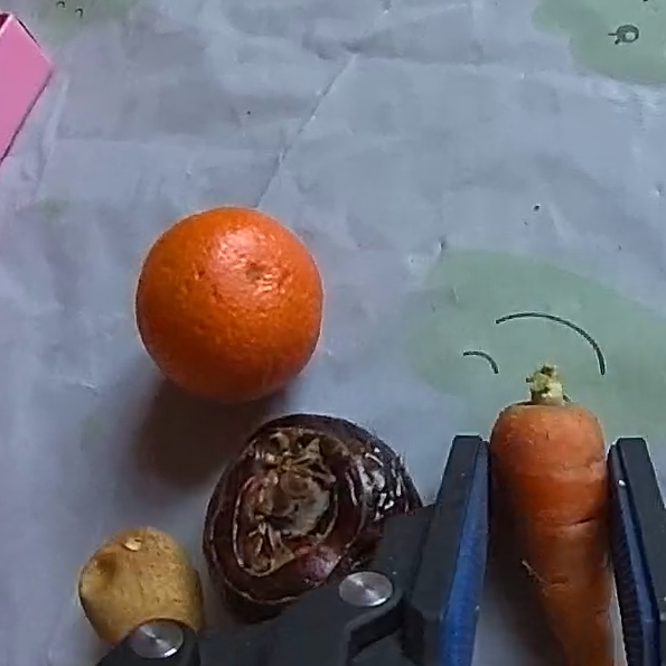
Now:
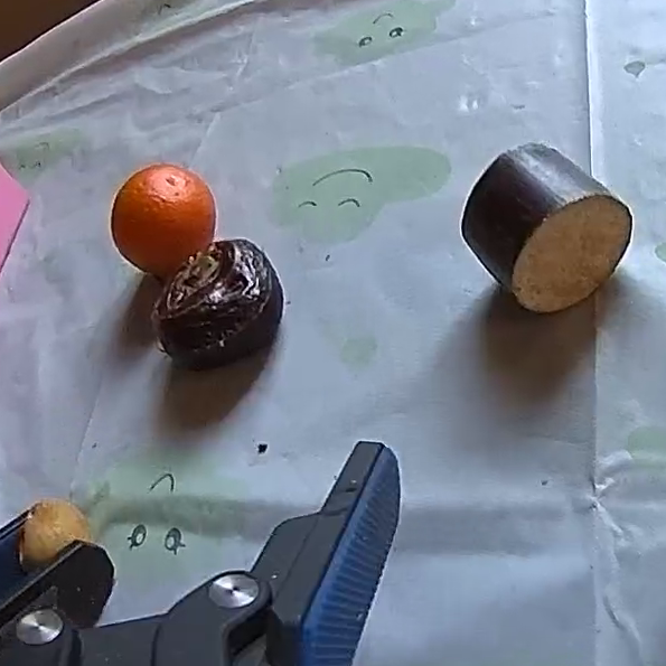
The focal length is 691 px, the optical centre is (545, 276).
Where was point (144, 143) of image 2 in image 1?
[230, 57]
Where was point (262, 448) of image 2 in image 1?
out of view
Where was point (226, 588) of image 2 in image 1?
on the gripper
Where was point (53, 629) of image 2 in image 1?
on the gripper
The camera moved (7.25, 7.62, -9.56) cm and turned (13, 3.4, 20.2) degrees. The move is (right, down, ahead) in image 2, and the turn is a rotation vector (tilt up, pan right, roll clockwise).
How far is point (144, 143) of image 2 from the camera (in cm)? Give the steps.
Same point in image 1: (230, 57)
Lens distortion: too large to triangulate
Estimated depth ≈ 27.9 cm
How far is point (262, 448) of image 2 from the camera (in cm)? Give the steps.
Same point in image 1: out of view, so can't triangulate
Estimated depth ≈ 16.9 cm
